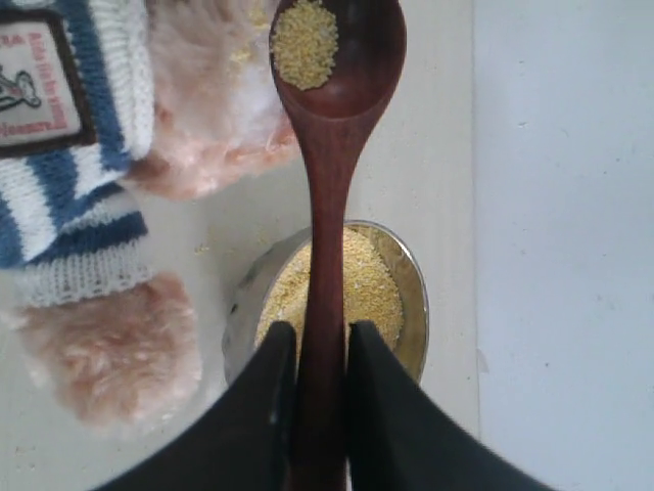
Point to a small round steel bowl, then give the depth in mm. <243, 312>, 251 millimetres
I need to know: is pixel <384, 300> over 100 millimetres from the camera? Yes.
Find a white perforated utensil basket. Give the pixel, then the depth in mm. I don't see any white perforated utensil basket in this image.
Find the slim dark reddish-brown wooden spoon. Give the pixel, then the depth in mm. <325, 205>, 114 millimetres
